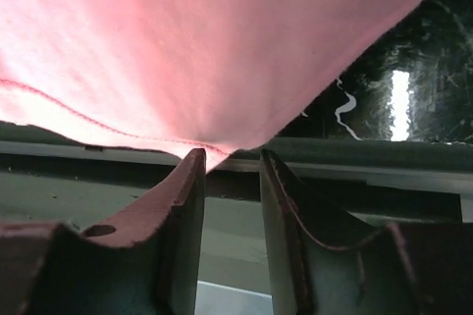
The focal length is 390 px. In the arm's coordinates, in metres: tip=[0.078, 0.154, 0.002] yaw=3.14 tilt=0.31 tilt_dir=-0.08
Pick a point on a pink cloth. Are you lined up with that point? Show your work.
Pink cloth: pixel (170, 11)
Going straight down, the gripper lands at: (231, 159)
Error right in the picture ≈ -0.013 m
Error up in the picture ≈ 0.069 m
Picture right, in the arm's axes = (cos(yaw), sin(yaw)) = (cos(3.14), sin(3.14)) = (-1.000, 0.002)
Picture up, in the arm's axes = (-sin(yaw), cos(yaw)) = (-0.002, -1.000)
Move = error right × picture right + error up × picture up = -0.013 × (-1.000, 0.002) + 0.069 × (-0.002, -1.000) = (0.013, -0.069) m
New position = tip + move = (0.078, 0.154) + (0.013, -0.069) = (0.091, 0.085) m
Distance to move = √(0.013² + (-0.069)²) = 0.070 m
Lined up (within 0.02 m)? 0.070 ≥ 0.02, so no
